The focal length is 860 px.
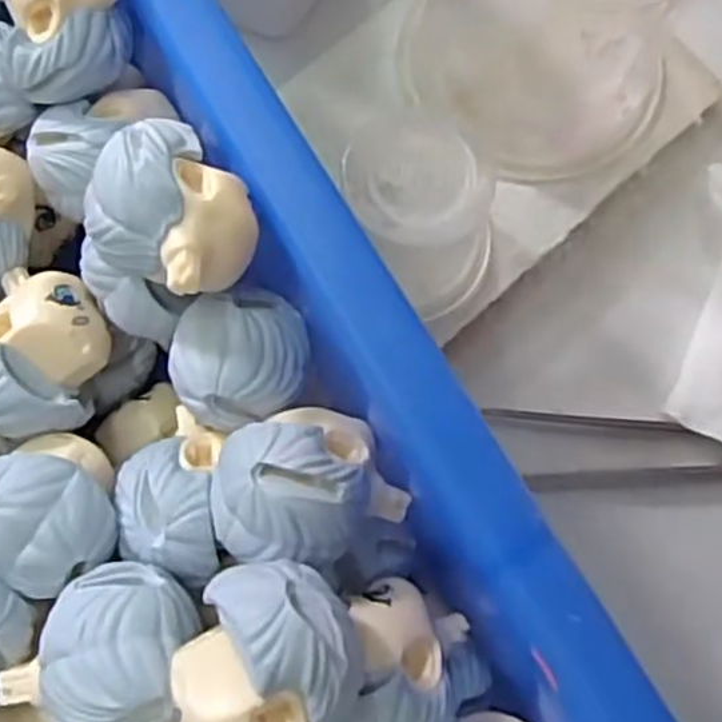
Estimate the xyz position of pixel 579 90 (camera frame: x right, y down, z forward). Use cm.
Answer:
(4.9, -6.2, 19.0)

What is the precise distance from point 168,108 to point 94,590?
83mm

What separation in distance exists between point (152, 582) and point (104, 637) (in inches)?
0.41

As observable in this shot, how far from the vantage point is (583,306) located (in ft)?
0.640

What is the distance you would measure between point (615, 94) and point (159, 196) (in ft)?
0.386

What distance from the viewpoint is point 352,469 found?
0.425 ft

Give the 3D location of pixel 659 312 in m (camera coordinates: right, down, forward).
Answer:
(0.065, -0.012, 0.196)

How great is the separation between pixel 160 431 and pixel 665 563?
105 millimetres

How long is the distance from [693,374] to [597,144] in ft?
0.174

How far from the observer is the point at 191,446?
0.143 m

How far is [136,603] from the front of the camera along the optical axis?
12.4 cm

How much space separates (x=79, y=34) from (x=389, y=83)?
0.257 feet

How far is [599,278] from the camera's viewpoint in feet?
0.644

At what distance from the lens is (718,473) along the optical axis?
0.625 ft

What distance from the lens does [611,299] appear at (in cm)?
19.6

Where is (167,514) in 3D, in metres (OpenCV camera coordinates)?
(-0.030, 0.022, 0.133)

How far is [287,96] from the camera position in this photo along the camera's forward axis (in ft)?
0.622

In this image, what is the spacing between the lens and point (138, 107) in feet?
0.488
